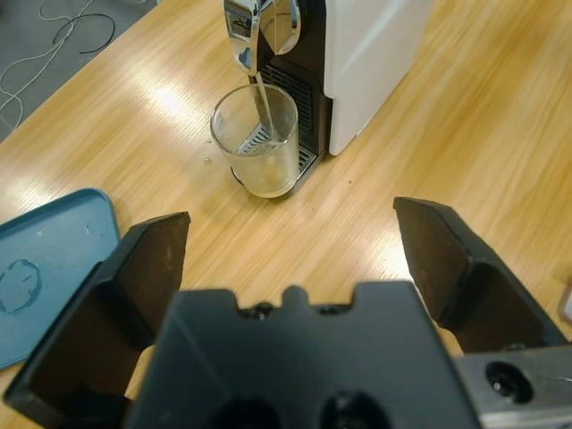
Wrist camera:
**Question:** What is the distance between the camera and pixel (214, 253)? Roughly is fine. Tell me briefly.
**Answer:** Close to 30 centimetres.

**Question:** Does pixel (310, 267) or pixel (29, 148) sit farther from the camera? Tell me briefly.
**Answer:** Pixel (29, 148) is further away.

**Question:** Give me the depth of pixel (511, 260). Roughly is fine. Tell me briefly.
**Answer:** 27 centimetres, roughly.

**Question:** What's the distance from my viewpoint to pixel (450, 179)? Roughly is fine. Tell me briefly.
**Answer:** It's about 30 centimetres away.

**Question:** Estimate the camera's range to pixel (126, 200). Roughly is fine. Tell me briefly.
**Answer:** About 33 centimetres from the camera.

